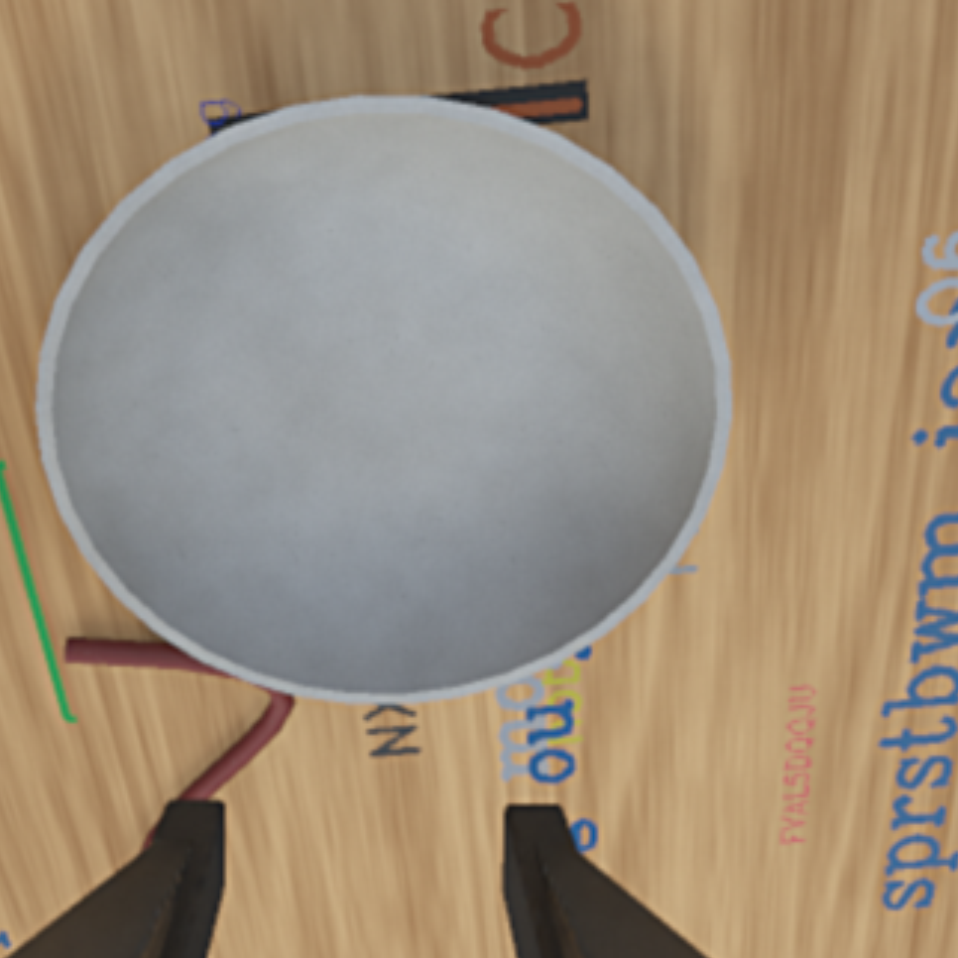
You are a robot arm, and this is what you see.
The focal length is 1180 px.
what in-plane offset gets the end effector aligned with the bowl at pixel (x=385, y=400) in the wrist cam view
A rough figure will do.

4 mm right; 37 mm up

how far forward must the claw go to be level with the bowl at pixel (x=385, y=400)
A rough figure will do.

144 mm

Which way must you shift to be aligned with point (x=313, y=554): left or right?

left

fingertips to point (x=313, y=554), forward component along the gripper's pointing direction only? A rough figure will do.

150 mm

